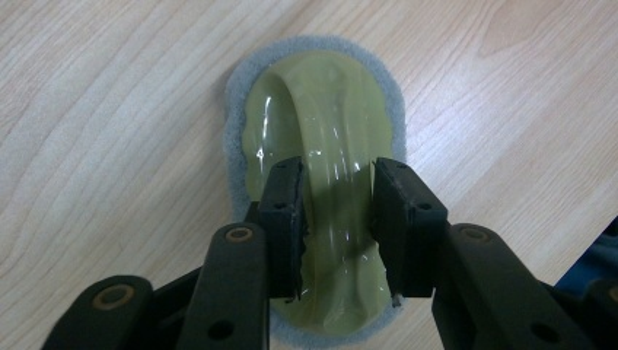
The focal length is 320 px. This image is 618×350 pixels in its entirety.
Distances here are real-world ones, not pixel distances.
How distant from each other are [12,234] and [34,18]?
0.096 metres

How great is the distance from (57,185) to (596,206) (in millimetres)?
280

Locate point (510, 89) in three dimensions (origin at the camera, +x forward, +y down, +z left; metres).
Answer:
(0.168, -0.046, -0.108)

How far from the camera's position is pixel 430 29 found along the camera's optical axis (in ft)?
0.526

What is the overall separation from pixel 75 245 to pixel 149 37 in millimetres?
102

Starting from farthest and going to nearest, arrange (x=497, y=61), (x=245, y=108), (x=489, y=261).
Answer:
(x=497, y=61) → (x=245, y=108) → (x=489, y=261)

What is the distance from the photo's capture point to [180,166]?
149 millimetres

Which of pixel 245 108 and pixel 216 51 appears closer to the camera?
pixel 245 108

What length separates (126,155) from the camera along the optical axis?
14.6 cm

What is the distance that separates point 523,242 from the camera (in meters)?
0.173

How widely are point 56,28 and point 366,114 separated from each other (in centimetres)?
14.3

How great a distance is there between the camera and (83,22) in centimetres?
14.0

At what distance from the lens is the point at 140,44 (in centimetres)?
14.4

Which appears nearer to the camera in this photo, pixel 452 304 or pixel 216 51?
pixel 452 304

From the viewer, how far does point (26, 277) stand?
14.3 centimetres

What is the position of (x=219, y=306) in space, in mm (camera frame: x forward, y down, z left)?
(53, 22, 15)

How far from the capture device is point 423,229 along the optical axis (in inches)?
2.97

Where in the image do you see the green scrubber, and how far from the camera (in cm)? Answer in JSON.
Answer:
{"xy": [321, 110], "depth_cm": 9.6}
